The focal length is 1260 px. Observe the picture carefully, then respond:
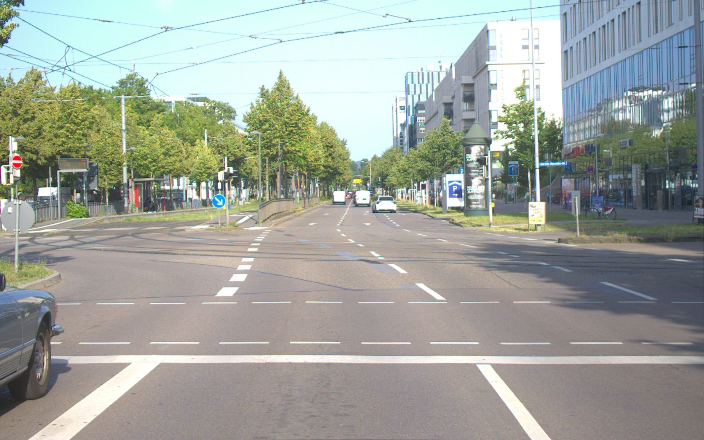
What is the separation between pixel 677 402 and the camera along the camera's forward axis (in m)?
9.36

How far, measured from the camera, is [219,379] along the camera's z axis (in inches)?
413

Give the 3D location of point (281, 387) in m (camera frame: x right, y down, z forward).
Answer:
(-0.55, 1.37, 10.03)

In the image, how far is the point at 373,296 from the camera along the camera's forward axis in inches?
718

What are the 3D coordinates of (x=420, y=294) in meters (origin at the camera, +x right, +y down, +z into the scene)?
(1.04, 1.15, 18.47)

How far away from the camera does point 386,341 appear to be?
511 inches

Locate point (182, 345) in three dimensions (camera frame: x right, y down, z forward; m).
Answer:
(-1.69, 1.31, 12.70)

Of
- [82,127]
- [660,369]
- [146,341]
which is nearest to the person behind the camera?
[660,369]

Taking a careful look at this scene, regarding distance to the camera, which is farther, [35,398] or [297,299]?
[297,299]

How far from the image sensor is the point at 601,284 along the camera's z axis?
20.2m

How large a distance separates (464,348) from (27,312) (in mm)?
5309

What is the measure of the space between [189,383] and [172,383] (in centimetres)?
14

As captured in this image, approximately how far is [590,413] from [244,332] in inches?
229

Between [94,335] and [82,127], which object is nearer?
[94,335]

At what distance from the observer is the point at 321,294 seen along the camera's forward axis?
18.5 meters

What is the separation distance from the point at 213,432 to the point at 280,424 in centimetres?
49

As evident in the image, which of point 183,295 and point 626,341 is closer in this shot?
point 626,341

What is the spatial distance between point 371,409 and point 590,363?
311 centimetres

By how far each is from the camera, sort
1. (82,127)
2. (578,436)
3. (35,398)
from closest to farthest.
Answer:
(578,436) → (35,398) → (82,127)

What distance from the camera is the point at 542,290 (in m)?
19.1

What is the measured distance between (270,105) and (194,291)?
182 feet

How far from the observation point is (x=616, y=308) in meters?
16.5

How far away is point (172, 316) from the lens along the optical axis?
51.0 feet
